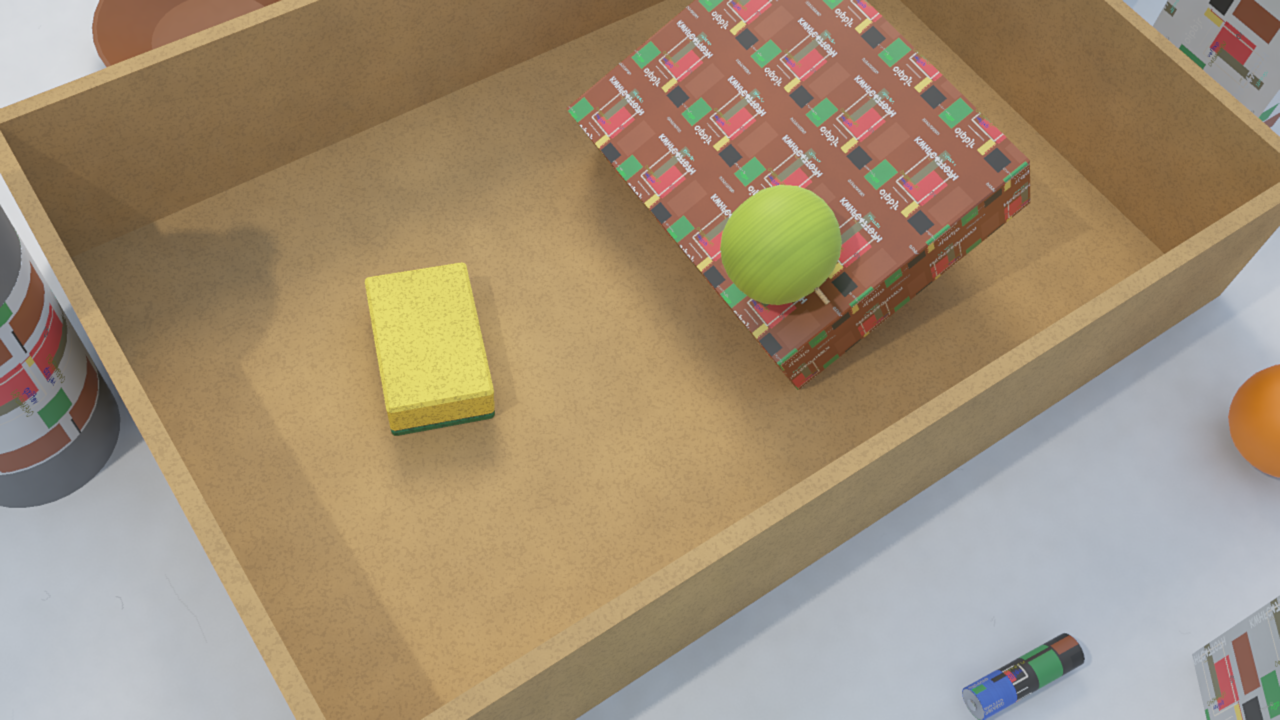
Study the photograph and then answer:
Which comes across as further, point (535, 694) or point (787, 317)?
point (787, 317)

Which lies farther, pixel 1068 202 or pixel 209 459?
pixel 1068 202

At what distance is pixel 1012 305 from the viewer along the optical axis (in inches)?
30.14

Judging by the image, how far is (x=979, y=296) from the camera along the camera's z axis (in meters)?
0.77

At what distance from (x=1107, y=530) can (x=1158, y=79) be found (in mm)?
270

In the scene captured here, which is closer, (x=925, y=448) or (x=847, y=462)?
(x=847, y=462)

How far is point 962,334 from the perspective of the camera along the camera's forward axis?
75.2cm

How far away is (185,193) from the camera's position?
2.447ft

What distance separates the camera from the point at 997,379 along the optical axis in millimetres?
598

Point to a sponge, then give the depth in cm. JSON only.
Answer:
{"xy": [429, 349], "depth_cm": 68.2}

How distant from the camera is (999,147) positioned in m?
0.66

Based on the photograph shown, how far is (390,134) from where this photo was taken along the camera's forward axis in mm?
797

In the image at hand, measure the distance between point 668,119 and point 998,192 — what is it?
194mm

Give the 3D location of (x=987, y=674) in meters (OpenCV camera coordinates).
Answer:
(0.182, 0.164, 0.646)

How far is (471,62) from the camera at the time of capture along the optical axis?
80.8 centimetres

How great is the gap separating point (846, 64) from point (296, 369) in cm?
35.8

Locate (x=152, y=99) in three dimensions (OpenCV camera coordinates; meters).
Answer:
(-0.267, -0.143, 0.677)

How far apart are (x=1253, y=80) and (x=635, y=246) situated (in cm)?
41.0
